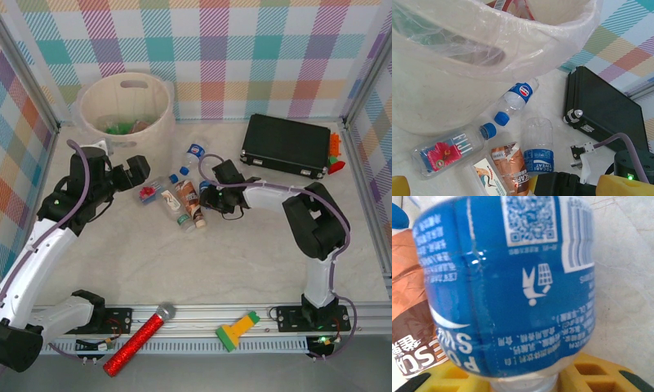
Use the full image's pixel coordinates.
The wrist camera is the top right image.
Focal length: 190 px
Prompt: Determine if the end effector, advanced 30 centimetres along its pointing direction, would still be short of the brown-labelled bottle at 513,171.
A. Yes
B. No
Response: B. No

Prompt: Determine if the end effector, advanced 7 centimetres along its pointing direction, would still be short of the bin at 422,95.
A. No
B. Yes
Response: B. Yes

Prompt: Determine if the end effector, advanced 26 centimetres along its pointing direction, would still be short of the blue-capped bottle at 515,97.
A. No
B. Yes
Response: B. Yes

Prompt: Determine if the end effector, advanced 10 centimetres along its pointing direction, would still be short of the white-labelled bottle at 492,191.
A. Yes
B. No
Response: A. Yes

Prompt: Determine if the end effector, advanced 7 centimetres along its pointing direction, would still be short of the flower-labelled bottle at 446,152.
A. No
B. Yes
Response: B. Yes

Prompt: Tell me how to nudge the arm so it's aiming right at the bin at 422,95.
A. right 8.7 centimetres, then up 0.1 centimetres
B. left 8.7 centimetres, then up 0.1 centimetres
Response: B. left 8.7 centimetres, then up 0.1 centimetres

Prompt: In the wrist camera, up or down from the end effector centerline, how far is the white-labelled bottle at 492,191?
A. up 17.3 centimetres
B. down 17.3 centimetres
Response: B. down 17.3 centimetres

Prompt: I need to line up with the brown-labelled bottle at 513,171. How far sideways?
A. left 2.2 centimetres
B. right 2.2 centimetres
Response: B. right 2.2 centimetres

